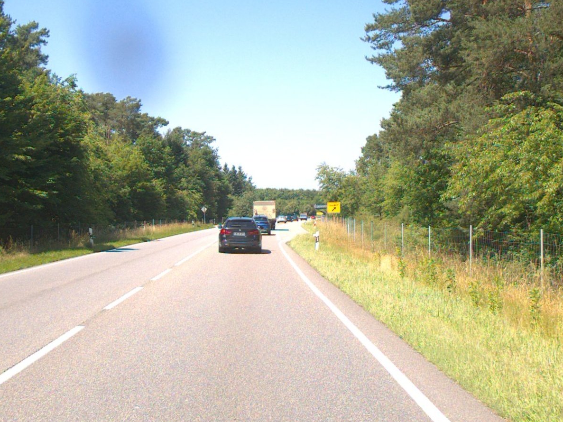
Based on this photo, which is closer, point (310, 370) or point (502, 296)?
point (310, 370)

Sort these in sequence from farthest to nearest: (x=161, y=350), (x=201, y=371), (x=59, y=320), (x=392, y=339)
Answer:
(x=59, y=320) > (x=392, y=339) > (x=161, y=350) > (x=201, y=371)

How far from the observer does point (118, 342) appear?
9.28 metres

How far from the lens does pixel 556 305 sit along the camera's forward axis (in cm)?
1086

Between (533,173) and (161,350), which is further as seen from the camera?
(533,173)

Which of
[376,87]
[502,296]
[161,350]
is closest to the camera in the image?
[161,350]

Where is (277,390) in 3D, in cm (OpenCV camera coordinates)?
(-4, 155, 693)

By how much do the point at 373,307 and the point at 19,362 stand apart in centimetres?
661

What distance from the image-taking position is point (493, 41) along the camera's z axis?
27.1 meters

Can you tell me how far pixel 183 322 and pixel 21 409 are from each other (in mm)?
5173

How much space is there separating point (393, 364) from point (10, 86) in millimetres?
34787

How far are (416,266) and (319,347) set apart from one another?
959 cm

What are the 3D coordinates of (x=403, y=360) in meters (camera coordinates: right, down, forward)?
(1.34, 1.56, 8.40)

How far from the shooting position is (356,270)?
21364 mm

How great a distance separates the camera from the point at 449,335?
9116 mm

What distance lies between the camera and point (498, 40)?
27.2 metres

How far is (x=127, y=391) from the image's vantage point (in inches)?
265

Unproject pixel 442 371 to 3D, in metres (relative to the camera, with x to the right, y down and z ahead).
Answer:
(1.66, 1.57, 7.91)

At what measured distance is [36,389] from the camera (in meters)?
6.69

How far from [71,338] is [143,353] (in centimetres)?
149

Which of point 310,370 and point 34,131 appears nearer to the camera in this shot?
point 310,370

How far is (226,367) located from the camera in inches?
311

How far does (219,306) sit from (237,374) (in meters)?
5.81
